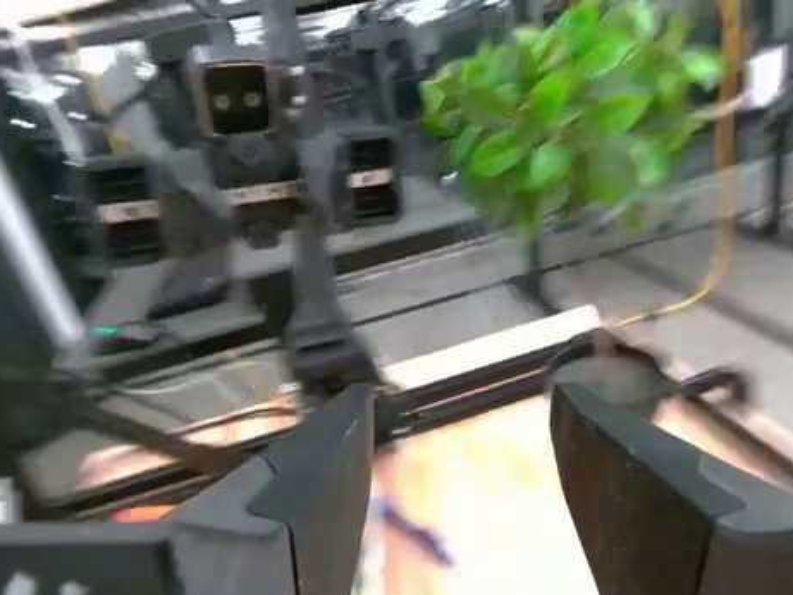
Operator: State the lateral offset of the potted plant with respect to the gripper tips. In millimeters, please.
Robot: right: 88
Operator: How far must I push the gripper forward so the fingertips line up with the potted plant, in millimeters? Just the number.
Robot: 302
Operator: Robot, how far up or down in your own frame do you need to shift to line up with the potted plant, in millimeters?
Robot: up: 43
